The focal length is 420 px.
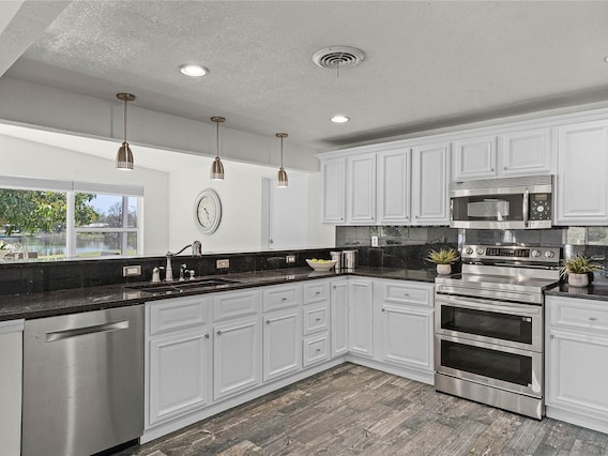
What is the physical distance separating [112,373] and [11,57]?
1.71 m

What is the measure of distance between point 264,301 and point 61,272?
142 centimetres

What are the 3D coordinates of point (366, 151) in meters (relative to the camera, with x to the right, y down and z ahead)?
(0.64, -0.78, 4.30)

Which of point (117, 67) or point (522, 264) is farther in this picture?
point (522, 264)

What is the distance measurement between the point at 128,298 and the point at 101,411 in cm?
64

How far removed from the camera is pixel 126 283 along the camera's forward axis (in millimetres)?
3115

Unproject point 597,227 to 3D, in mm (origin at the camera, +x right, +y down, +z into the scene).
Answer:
(2245, -4, 3232)

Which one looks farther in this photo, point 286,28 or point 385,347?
point 385,347

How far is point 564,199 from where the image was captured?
10.4 ft

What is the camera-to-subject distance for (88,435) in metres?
2.30

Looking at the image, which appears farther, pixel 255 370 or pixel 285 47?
pixel 255 370

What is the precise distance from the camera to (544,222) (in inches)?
127

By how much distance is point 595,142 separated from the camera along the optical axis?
3.02 m

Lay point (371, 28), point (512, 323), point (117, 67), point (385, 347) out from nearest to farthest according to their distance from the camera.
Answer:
point (371, 28) → point (117, 67) → point (512, 323) → point (385, 347)

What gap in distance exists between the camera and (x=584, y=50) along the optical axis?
230 centimetres

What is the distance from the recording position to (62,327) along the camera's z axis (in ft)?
7.14

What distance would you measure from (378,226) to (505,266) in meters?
1.39

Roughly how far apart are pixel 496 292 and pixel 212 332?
2.08 m

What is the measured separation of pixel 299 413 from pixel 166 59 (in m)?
2.48

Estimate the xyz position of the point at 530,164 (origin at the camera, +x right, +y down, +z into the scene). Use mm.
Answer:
(1770, -498, 3303)

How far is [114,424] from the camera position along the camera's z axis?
7.87 feet

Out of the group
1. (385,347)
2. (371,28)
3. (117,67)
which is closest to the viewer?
(371,28)

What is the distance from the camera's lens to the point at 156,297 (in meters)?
2.57
